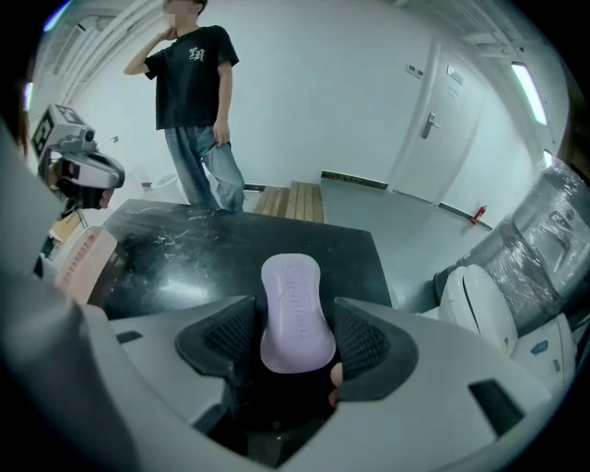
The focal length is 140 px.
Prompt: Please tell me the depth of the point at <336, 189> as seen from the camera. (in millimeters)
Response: 1496 millimeters

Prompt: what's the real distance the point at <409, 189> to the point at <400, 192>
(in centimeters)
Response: 14.6 centimeters

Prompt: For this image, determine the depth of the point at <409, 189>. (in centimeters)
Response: 157.0 centimeters

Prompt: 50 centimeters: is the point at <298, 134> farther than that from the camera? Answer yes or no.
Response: yes

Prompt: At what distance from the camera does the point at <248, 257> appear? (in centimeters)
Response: 14.6 centimeters

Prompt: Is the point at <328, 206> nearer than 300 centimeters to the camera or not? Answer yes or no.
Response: yes

